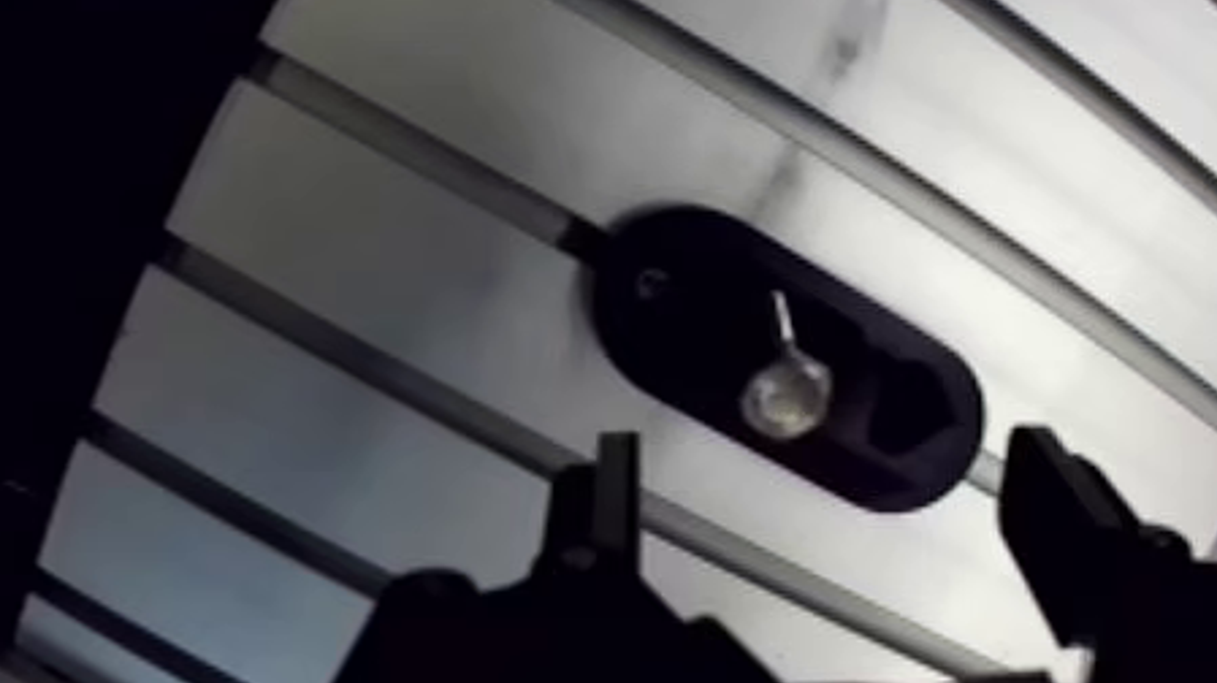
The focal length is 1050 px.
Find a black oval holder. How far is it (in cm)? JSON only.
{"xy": [681, 299], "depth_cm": 23.5}
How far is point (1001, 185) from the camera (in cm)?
24.8
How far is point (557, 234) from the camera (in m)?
0.245
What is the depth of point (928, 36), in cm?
23.9
